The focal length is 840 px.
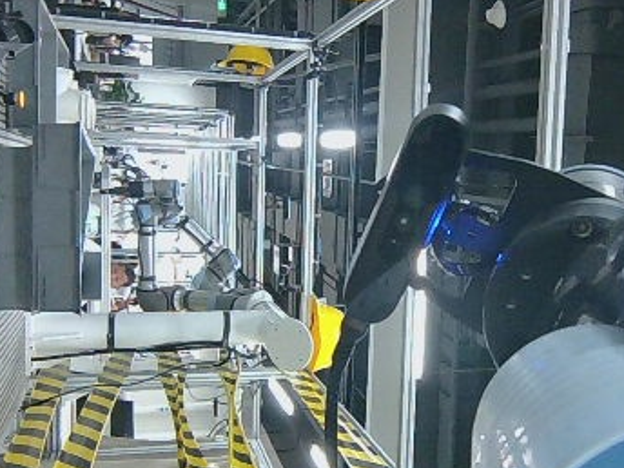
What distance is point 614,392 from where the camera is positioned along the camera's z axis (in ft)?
0.473

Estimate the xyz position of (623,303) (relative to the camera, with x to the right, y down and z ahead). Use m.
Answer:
(0.077, 0.017, 0.202)

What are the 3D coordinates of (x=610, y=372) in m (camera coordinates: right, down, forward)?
(0.057, 0.027, 0.155)

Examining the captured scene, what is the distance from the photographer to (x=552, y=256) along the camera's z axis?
0.281m

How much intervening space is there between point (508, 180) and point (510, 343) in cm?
6.1

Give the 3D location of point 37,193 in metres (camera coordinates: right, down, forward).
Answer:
(-0.577, -0.085, 1.871)

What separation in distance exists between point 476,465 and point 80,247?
1.806 meters

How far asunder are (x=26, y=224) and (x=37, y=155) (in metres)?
0.148

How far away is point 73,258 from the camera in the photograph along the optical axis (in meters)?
1.883

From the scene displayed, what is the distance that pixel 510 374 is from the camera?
187 mm

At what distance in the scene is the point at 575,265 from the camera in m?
0.275

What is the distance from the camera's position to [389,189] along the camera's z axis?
0.316m

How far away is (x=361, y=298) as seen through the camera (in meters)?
0.337

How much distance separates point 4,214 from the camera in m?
1.868

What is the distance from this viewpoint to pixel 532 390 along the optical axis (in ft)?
0.543
